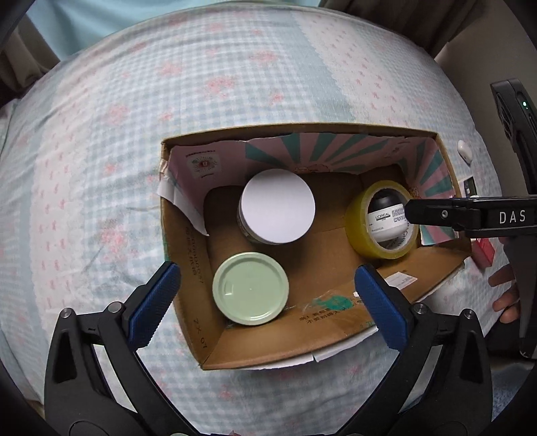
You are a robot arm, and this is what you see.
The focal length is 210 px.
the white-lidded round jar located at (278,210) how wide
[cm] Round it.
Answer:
Approximately 7 cm.
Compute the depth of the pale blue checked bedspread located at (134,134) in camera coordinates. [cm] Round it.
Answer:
Approximately 24 cm.
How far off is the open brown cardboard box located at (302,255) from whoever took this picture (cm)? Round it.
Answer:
Approximately 23 cm.
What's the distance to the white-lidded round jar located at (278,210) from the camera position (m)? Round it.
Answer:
Approximately 0.18 m.
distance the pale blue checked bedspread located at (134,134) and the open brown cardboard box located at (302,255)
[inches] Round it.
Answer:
Approximately 11 in.
